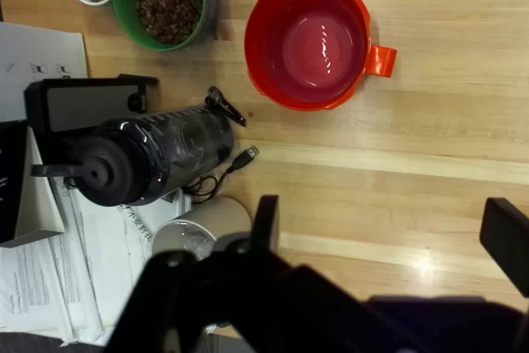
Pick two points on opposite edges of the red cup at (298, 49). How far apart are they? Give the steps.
True span ~ 16.5 cm
Edge pixels: (244, 49), (393, 49)
Span in pixels = 393 - 244 = 149 px
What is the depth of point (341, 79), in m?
0.464
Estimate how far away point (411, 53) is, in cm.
45.1
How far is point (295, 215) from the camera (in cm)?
54.0
